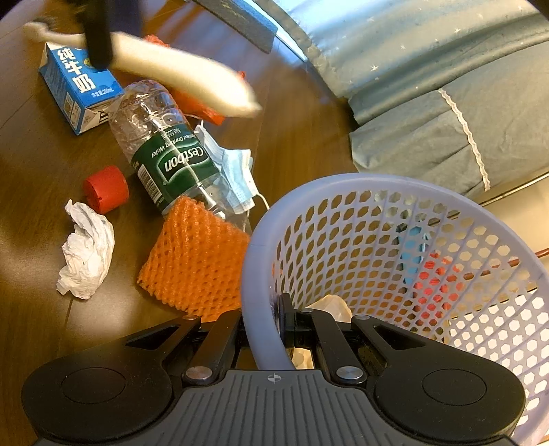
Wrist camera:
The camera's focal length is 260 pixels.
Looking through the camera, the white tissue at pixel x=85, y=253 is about 127 millimeters away.
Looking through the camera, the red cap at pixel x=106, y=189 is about 153 millimeters away.
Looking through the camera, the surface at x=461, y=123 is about 505 millimeters away.
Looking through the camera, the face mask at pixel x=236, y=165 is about 239 millimeters away.
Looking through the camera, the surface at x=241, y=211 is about 234 millimeters away.
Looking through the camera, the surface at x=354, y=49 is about 602 millimeters away.
